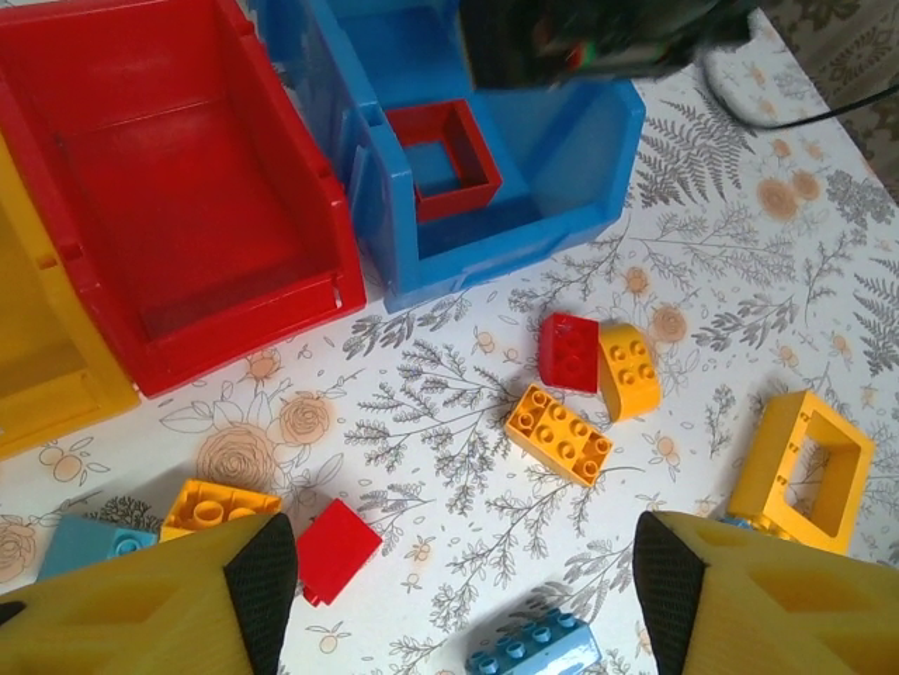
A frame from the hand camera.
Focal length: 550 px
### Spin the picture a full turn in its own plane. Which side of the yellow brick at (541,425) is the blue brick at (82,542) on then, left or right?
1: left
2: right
1

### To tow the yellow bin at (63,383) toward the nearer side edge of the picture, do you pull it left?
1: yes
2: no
1

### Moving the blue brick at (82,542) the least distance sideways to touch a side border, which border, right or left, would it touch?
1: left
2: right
1

